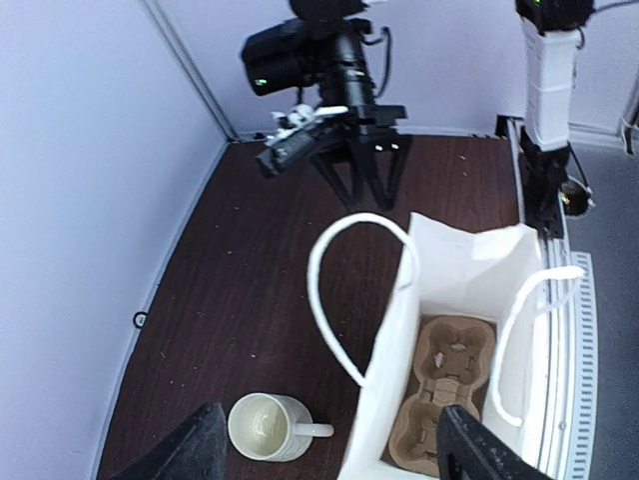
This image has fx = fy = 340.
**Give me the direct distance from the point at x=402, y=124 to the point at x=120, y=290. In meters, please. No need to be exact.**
around 0.74m

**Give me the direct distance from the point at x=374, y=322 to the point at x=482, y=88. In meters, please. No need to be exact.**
around 0.53m

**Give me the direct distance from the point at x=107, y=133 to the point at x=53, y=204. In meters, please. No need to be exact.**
around 0.18m

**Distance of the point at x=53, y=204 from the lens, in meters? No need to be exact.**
around 0.46m

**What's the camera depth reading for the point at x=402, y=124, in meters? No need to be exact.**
around 0.75m

